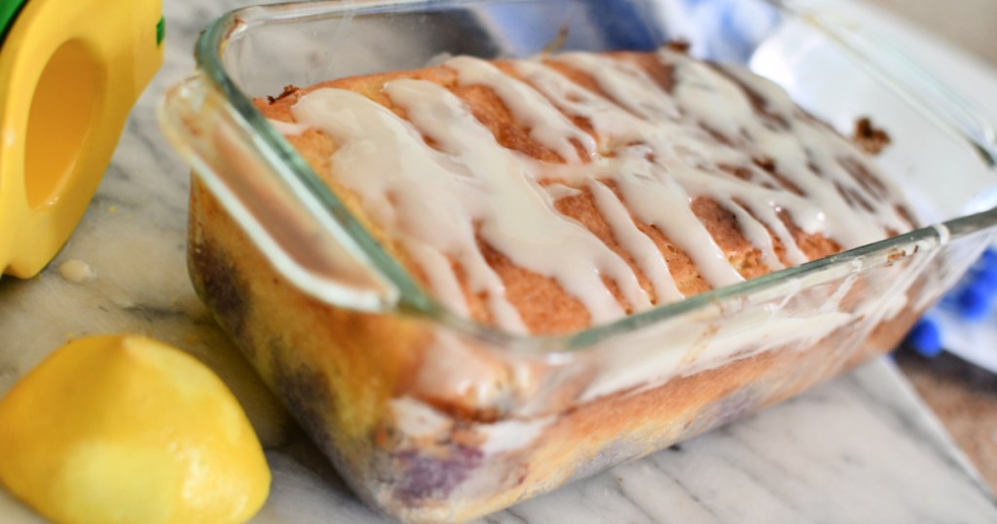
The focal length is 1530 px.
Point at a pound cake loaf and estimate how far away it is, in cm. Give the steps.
Pixel: (557, 266)
Edge pixels: (223, 320), (906, 210)
Size in the image = sqrt((906 - 223)^2 + (320 - 210)^2) = 692 px
Actual size ≈ 19.0 cm
Distance from the camera = focal length * actual size / size in the image = 1530 * 19.0 / 692 = 42.0 cm
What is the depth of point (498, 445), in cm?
38.6
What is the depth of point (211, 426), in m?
0.38
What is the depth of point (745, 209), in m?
0.47
